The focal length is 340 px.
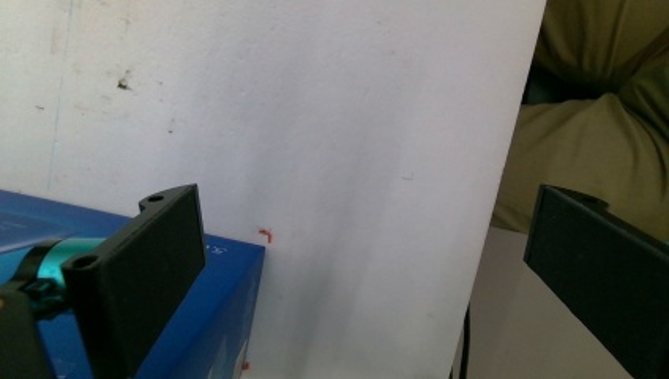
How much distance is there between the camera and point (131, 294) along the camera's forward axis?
6.7cm

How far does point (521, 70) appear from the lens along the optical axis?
0.723 ft

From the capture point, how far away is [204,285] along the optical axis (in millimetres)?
165

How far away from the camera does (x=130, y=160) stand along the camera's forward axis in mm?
228

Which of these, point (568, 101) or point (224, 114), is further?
point (568, 101)

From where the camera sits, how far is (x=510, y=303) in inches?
31.12

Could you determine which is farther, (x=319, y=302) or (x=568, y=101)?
(x=568, y=101)

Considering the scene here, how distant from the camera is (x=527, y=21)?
21.8 cm

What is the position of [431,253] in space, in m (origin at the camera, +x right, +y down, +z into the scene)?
(0.066, 0.043, 0.232)

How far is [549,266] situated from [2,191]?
1.023ft

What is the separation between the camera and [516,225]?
36.5cm

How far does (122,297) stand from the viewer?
0.210 ft

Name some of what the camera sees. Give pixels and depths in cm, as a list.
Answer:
- blue box (227,291): 16.6 cm

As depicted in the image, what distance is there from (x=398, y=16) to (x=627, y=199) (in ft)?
0.94

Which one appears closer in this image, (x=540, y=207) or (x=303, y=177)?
(x=540, y=207)

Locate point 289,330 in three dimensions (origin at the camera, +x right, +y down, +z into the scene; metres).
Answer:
(-0.031, 0.098, 0.238)

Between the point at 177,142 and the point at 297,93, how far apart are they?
0.09 metres

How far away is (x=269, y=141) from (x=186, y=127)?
5.5cm
